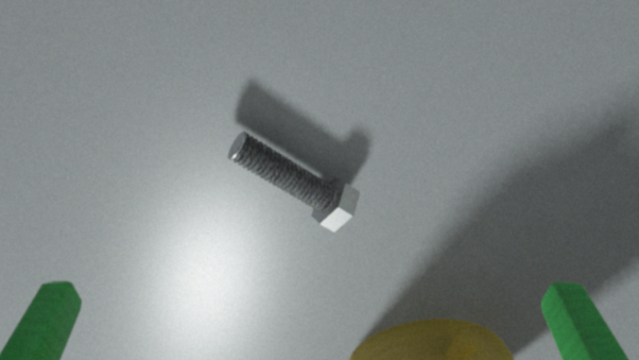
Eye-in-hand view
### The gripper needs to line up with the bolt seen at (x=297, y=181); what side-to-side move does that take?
left by 0.3 cm

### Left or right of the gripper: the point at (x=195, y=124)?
left

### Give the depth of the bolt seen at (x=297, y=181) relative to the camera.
14.4 cm

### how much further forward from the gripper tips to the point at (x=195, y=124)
5.9 cm

